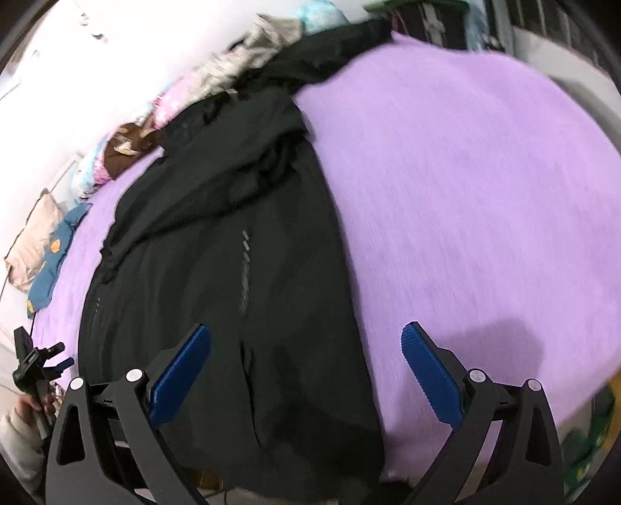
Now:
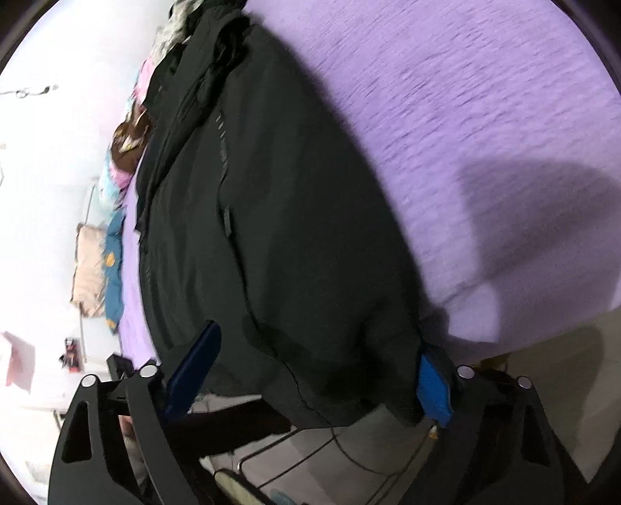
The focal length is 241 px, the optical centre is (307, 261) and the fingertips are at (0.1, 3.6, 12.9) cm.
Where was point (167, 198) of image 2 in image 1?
[159, 268]
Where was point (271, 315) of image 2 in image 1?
[265, 427]
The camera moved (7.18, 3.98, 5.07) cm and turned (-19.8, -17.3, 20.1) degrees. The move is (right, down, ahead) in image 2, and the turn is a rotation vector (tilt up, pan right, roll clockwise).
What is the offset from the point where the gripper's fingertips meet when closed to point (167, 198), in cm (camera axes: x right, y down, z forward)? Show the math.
Match in image 1: (159, 268)
Lens distortion: too large to triangulate
Depth by eye ≈ 26.3 cm
Right of the camera ≈ -18.1 cm
Down from the camera ≈ -8.1 cm
Offset = (right, down, depth) - fingertips = (-18.1, -8.1, 26.3) - (0.1, 3.6, 12.9) = (-18.2, -11.7, 13.4) cm
Between the fingers? no
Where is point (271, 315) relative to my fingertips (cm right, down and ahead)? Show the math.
Match in image 1: (265, 427)
Lens distortion: significant, but it mostly cancels in the depth
With the camera's turn undone = (265, 427) rotated by (19.8, 17.3, -20.1) degrees = (377, 319)
Shift in x = 377 - 271 = 106 px
Pixels from centre = 377 - 307 = 70 px
Depth = (focal length · move right - pixels from centre · move ahead) / shift = (241 · 7.18 - 70 · 5.07) / 106 = (1730.38 - 354.9) / 106 = 1375.48 / 106 = 13.0 cm
Right of the camera = (x - centre x) · depth / focal length = (271 - 307) · 13.0 / 241 = -1.9 cm
Down from the camera = (y - centre y) · depth / focal length = (315 - 261) · 13.0 / 241 = 2.9 cm
Offset = (right, down, depth) - fingertips = (-1.9, 2.9, 13.0) - (0.1, 3.6, 12.9) = (-2.0, -0.7, 0.1) cm
Between the fingers? maybe
